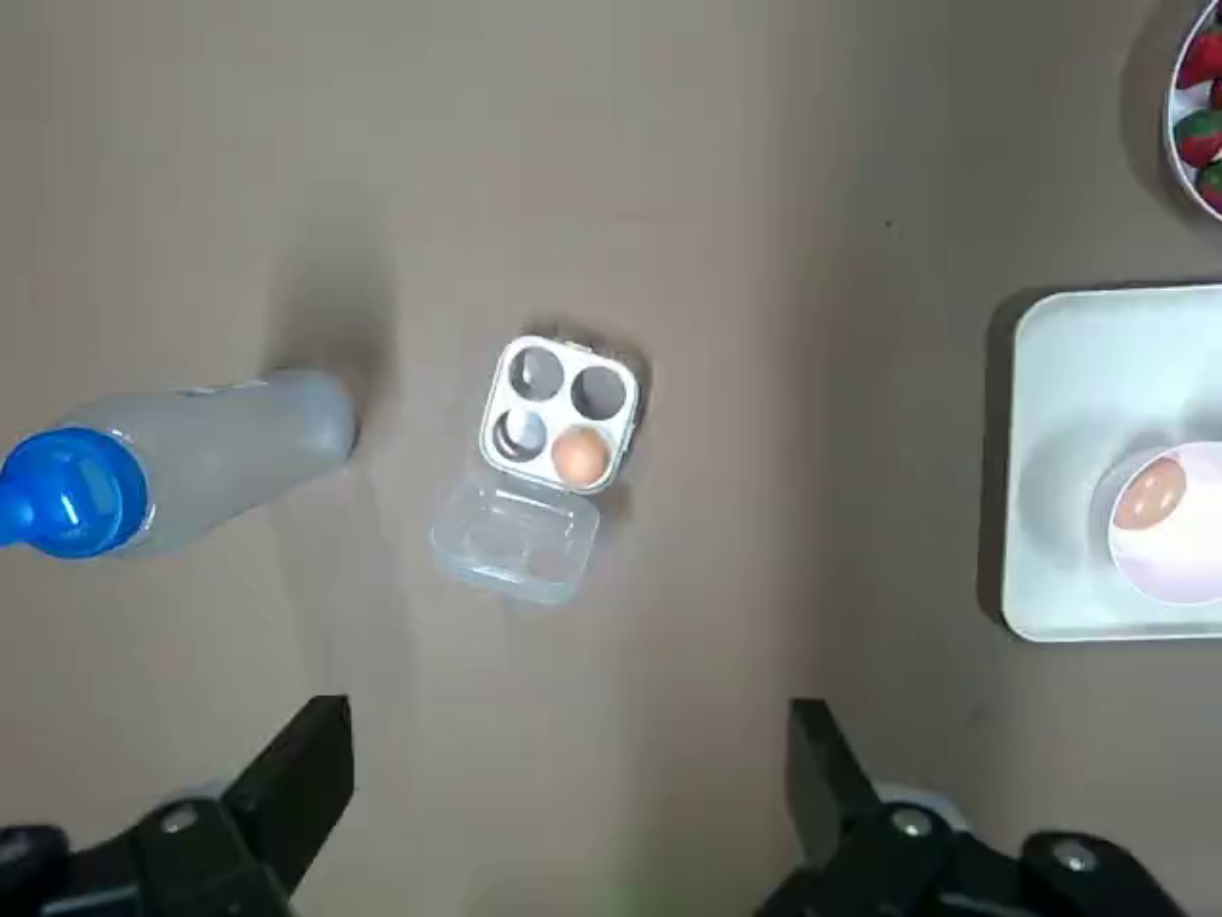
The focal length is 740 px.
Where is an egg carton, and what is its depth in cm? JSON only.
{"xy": [554, 386], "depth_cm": 55.1}
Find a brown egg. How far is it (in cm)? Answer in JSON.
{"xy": [1152, 497], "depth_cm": 52.3}
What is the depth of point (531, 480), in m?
0.555
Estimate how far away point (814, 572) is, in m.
0.584
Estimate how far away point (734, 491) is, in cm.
57.6
